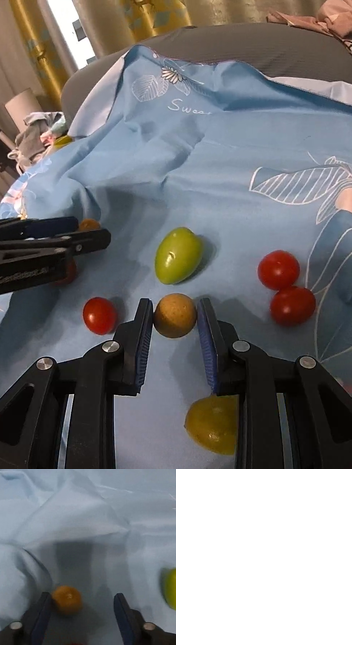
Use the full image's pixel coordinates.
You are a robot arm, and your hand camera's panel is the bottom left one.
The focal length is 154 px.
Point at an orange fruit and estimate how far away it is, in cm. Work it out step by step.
Position in the image: (66, 600)
Opposite edges: (61, 585), (75, 613)
Span in pixels = √((75 - 61)² + (613 - 585)²) = 31 px
Real span ≈ 2.6 cm
Distance from the camera = focal length × real span / span in pixels = 154 × 2.6 / 31 = 12.9 cm
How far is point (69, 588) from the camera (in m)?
0.127
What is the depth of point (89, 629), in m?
0.125
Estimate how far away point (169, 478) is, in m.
0.293
